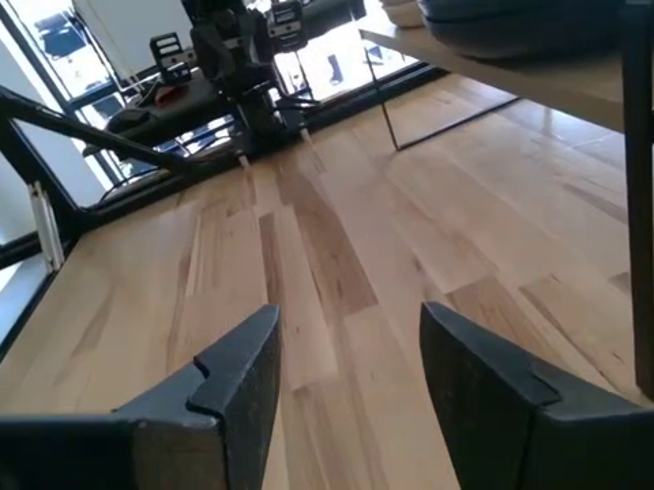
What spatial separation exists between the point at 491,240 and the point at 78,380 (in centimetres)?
38.0

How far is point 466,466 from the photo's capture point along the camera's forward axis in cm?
8.2

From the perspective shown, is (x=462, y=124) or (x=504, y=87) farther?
(x=462, y=124)

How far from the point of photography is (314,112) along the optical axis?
748 millimetres

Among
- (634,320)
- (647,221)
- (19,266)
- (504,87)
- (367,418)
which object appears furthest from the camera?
(19,266)

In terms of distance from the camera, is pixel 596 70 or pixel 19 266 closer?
pixel 596 70

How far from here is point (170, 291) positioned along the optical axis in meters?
0.464

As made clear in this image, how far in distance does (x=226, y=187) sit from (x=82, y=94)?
10.852 feet

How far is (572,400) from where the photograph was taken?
63 millimetres

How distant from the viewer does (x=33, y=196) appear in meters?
0.660

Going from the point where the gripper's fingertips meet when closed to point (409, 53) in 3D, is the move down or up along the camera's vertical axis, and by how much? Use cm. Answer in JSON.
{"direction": "up", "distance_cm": 17.2}

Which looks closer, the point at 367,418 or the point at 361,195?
the point at 367,418

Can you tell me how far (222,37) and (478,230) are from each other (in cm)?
36.9

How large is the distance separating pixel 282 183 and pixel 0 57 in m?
3.549

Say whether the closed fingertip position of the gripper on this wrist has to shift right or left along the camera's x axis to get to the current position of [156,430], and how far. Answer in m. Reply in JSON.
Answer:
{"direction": "left", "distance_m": 0.021}

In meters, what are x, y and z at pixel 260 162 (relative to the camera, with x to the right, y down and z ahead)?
(-0.105, -0.130, 0.698)

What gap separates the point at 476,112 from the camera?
559 millimetres

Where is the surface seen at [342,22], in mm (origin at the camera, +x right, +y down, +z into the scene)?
(34, -495, 982)

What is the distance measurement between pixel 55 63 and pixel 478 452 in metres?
3.937

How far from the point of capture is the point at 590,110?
171 millimetres

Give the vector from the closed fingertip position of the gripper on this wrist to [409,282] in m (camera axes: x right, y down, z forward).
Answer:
(0.057, 0.010, 0.237)

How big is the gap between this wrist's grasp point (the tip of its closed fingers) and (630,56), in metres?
0.122

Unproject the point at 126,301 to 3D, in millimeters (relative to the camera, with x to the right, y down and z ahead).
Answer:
(-224, 63, 483)

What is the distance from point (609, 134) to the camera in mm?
412

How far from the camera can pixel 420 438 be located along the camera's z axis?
240 mm

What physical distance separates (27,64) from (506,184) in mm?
3801

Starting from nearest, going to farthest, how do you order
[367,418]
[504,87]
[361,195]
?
[504,87], [367,418], [361,195]
